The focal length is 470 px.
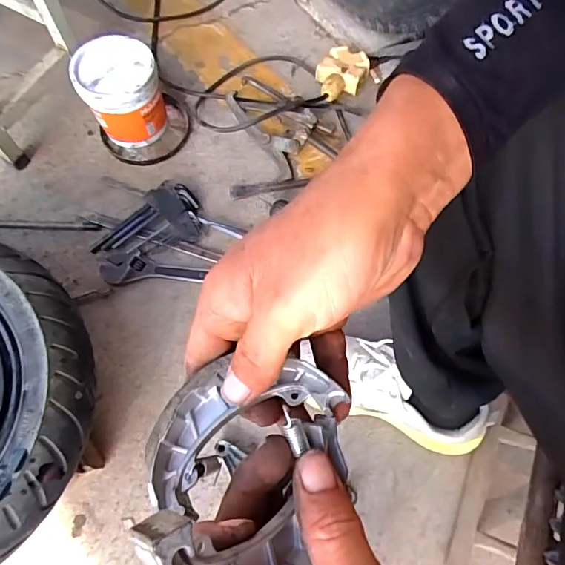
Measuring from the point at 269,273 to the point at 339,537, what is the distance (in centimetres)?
10.3

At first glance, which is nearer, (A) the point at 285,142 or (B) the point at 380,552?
(B) the point at 380,552

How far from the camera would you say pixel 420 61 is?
20.0cm

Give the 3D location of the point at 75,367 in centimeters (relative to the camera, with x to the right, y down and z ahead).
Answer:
(-21.6, 8.8, 48.5)

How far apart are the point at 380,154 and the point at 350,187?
1.7 centimetres

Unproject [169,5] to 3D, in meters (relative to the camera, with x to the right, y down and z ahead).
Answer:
(-0.214, -0.525, 0.883)

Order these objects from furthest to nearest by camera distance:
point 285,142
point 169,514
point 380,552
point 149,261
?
1. point 285,142
2. point 149,261
3. point 380,552
4. point 169,514

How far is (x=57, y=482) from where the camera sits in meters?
0.464

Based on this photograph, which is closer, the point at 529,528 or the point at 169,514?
the point at 169,514

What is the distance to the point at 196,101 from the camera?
788 mm

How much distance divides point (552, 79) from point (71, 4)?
93.2 cm

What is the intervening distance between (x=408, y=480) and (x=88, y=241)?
569 mm

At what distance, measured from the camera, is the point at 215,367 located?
22.7cm

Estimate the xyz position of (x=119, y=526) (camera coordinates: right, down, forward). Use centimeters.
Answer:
(-20.4, 30.4, 58.1)

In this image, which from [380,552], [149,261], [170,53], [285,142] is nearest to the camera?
[380,552]

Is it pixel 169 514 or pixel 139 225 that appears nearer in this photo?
pixel 169 514

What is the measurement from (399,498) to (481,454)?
12.3 centimetres

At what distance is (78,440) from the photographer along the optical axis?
479 mm

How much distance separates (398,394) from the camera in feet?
1.801

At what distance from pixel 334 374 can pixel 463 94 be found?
0.456 feet

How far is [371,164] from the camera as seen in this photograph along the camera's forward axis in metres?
0.183

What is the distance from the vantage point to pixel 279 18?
887 millimetres

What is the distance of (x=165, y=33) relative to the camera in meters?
0.845
